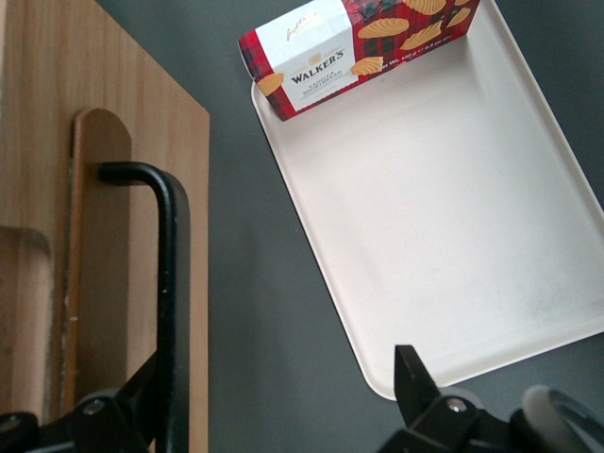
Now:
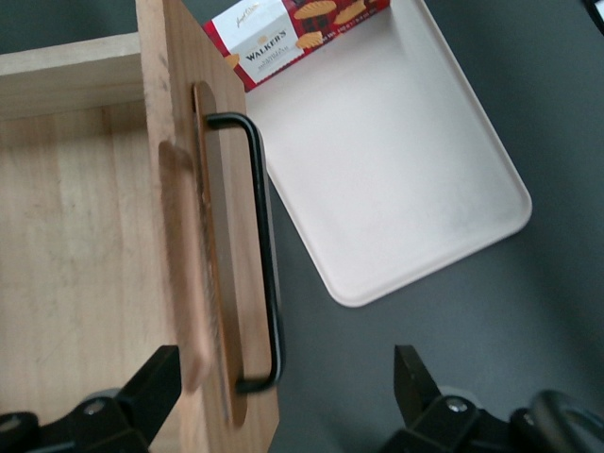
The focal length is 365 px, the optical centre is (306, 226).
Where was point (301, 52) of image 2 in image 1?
[355, 79]
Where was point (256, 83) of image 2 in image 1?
[296, 111]
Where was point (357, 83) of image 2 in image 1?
[419, 122]
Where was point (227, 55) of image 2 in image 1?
[270, 73]
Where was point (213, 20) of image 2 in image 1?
[257, 29]
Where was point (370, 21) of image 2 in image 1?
[440, 50]
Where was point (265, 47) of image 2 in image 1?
[316, 69]
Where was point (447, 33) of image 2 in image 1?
[536, 72]
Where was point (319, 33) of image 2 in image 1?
[380, 58]
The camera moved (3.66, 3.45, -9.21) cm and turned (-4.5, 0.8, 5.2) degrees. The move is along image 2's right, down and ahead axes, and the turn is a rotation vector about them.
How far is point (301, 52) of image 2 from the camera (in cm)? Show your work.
Same point in image 1: (355, 79)
Lens distortion: small
Corrected for the turn = (355, 79) rotated by (4.5, -0.8, -5.2) degrees = (336, 41)
Parallax in x = 336 - 301 = 35 px
Pixels from centre = 336 - 306 = 30 px
Depth = (focal length * move right - pixels from centre * move ahead) / parallax = (365 * 3.66 - 30 * (-9.21)) / 35 = (1335.9 - (-276.3)) / 35 = 1612.2 / 35 = 46.1 cm
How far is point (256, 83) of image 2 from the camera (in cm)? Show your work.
Same point in image 1: (296, 111)
Lens distortion: small
Corrected for the turn = (296, 111) rotated by (4.5, -0.8, -5.2) degrees = (279, 80)
Parallax in x = 279 - 256 = 23 px
Pixels from centre = 279 - 306 = -27 px
Depth = (focal length * move right - pixels from centre * move ahead) / parallax = (365 * 3.66 - (-27) * (-9.21)) / 23 = (1335.9 - 248.67) / 23 = 1087.23 / 23 = 47.3 cm
